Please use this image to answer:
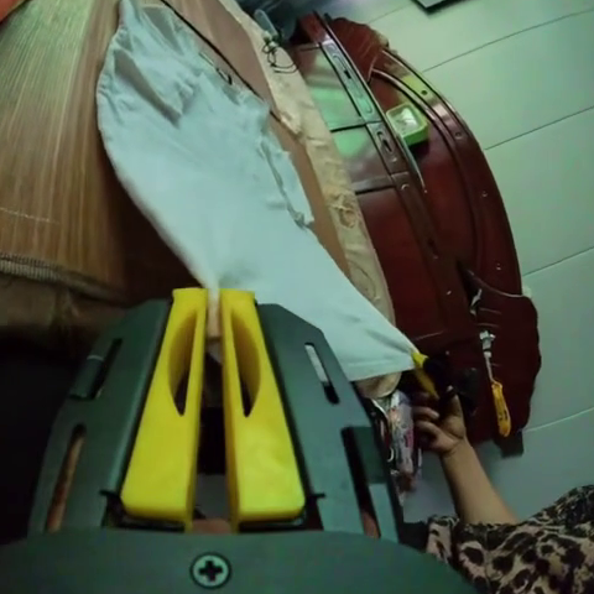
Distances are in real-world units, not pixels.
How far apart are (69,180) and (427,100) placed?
6.647ft

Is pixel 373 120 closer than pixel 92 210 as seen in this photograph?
No

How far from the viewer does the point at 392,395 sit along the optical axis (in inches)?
49.58

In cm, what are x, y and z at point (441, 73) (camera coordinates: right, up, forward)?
(93.6, 130.2, 181.1)

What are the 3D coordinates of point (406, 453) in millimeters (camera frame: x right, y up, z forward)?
(399, -527, 1136)

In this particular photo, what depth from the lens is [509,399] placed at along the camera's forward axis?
1314 mm

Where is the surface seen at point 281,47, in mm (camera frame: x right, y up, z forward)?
(-13, 1522, 1852)

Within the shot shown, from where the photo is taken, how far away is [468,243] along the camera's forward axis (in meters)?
1.537

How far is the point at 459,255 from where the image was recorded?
5.017 ft

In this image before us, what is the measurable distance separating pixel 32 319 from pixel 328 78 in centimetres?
207.0

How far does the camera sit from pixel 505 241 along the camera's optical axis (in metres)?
1.491

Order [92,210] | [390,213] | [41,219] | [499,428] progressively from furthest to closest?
[390,213]
[499,428]
[92,210]
[41,219]

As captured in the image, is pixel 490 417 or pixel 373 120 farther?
pixel 373 120

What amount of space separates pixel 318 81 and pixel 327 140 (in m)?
0.543

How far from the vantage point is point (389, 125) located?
65.80 inches

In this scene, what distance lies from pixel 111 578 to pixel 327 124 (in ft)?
6.251

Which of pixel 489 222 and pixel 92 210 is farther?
pixel 489 222

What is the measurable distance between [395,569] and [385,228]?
5.031ft

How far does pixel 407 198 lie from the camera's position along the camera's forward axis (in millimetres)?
1533

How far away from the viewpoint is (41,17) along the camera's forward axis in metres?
0.288

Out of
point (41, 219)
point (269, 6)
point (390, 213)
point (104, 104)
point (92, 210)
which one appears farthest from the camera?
point (269, 6)

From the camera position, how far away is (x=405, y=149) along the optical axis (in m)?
1.617

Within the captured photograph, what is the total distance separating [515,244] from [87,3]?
177.9cm
